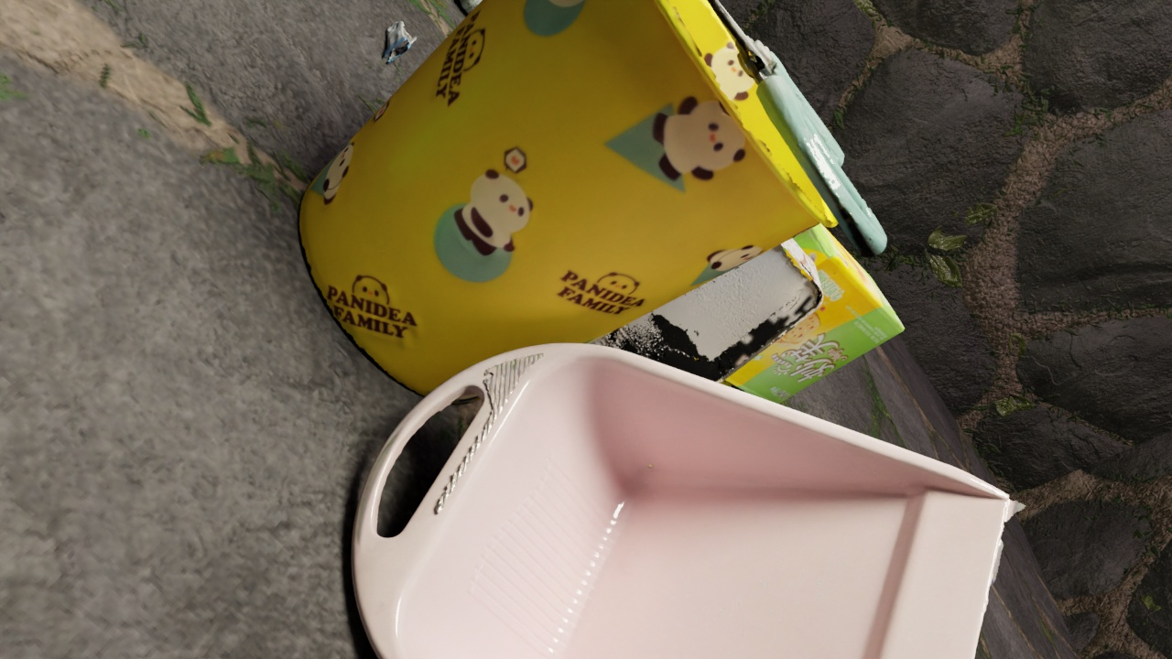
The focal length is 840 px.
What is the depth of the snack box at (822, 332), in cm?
79.3
